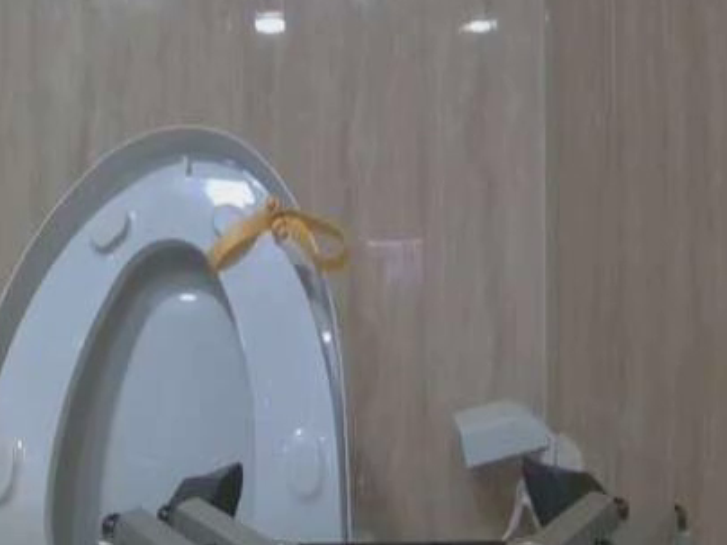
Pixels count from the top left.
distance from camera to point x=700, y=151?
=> 0.479 metres
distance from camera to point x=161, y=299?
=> 0.644 metres
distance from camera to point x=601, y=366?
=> 0.681 metres
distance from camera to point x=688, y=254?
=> 0.498 metres
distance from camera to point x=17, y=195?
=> 0.899 metres
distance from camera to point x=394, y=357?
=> 0.884 metres
